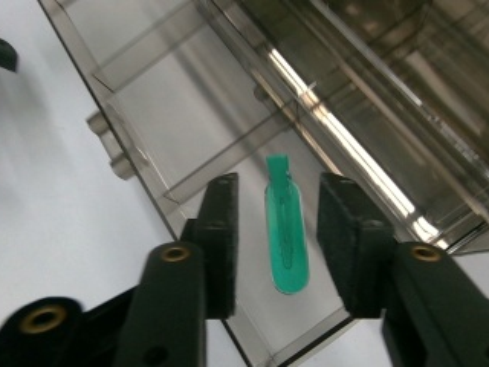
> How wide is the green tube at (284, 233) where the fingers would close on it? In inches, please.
0.5 in
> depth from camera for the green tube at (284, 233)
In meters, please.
0.112 m
